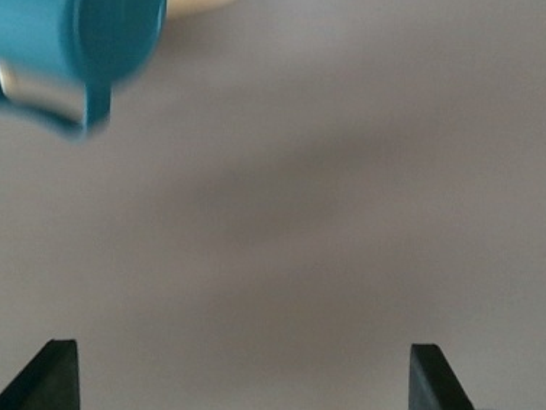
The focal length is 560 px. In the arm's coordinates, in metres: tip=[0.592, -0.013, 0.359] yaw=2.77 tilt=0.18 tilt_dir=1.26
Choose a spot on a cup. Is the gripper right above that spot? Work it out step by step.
Cup: at (18, 3)
Spot straight below the gripper: (265, 104)
Gap right in the image ≈ -0.097 m
Gap up in the image ≈ 0.098 m
Image right, in the arm's axes = (cos(yaw), sin(yaw)) = (cos(2.77), sin(2.77)) = (-0.932, 0.363)
Image up, in the arm's axes = (-sin(yaw), cos(yaw)) = (-0.363, -0.932)
Move = gap right × image right + gap up × image up = -0.097 × (-0.932, 0.363) + 0.098 × (-0.363, -0.932) = (0.055, -0.127) m
Goal = tip + move = (0.592, -0.013) + (0.055, -0.127) = (0.647, -0.140) m
Length of the move = √(0.055² + (-0.127)²) = 0.138 m
Lined up (within 0.02 m)? 0.138 ≥ 0.02, so no
